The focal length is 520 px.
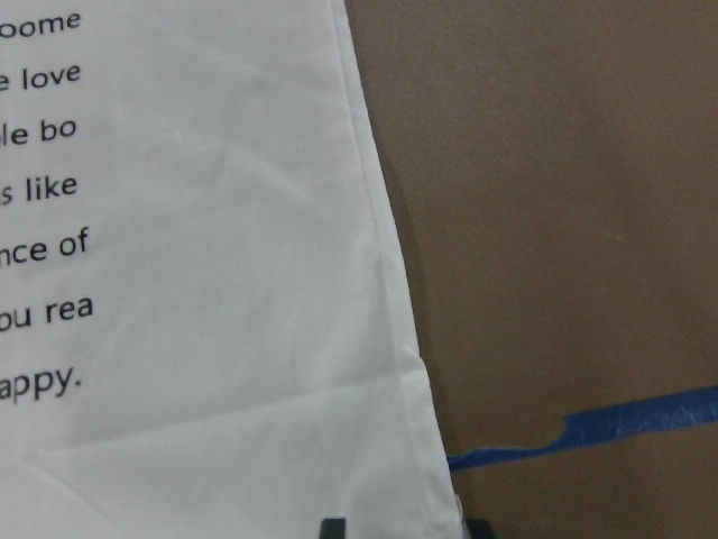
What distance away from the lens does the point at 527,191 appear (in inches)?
6.89

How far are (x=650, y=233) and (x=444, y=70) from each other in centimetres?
8.9

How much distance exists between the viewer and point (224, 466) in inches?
6.30

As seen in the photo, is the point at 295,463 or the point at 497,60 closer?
the point at 295,463

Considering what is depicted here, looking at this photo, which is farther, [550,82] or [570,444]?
[550,82]

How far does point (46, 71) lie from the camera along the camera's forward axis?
0.642 ft

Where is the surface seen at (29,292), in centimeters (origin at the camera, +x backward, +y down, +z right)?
(-17.7, 0.8, -11.3)

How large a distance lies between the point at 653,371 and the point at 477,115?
101 millimetres

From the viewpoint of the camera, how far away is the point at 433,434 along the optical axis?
15.8 centimetres

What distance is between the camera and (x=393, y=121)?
0.18 meters

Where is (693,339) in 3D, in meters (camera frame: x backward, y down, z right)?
(-0.161, 0.022, 0.104)

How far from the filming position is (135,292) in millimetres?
174

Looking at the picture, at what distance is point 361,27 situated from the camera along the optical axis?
0.632ft

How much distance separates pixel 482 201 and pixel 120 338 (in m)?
0.13

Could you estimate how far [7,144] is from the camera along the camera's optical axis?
19.0 cm

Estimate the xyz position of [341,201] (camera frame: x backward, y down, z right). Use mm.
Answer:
(-177, -23, -6)

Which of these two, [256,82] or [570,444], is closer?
[570,444]

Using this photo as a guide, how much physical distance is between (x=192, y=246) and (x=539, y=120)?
12.7 centimetres

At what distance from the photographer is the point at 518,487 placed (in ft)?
0.51

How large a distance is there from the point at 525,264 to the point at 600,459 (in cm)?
6.3

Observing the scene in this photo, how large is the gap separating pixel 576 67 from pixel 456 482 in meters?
0.15
